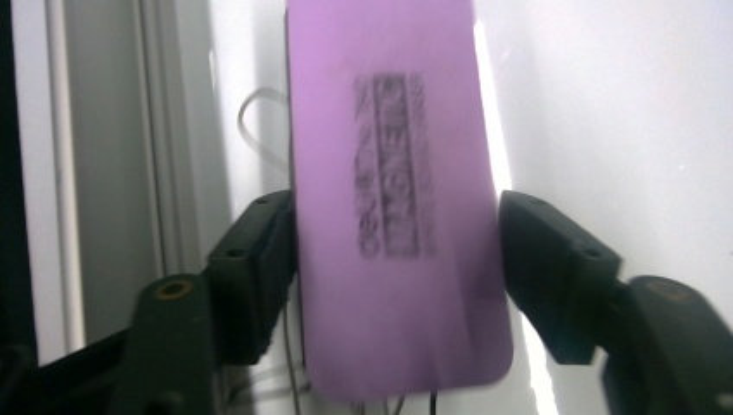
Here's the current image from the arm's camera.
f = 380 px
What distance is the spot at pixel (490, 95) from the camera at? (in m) 0.131 m.
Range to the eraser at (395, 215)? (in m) 0.082 m.
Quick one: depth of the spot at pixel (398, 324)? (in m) 0.081 m.
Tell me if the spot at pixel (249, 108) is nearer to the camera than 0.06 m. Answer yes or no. No.
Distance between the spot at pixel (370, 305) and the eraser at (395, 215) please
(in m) 0.020 m.
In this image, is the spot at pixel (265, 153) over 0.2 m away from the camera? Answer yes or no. No.
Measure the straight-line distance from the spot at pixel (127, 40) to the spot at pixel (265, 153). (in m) 0.059 m.
